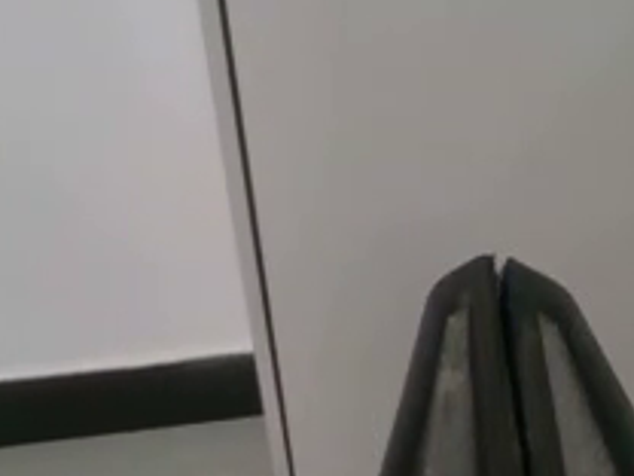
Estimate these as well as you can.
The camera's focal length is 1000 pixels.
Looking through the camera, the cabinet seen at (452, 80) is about 426 mm away.
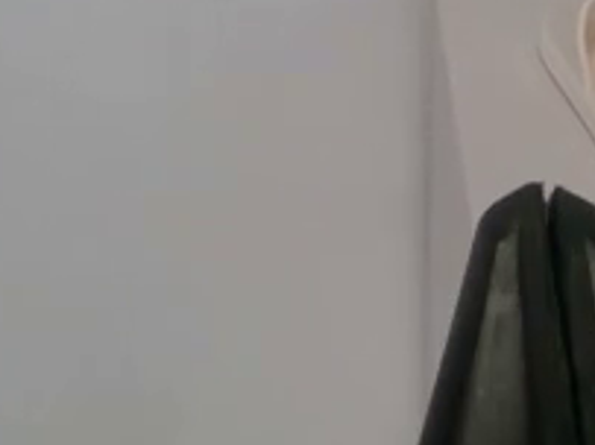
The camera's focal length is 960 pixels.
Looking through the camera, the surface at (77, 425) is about 643 mm away.
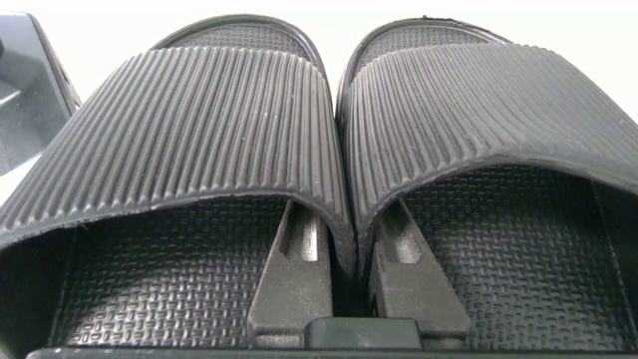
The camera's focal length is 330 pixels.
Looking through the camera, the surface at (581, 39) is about 308 mm away.
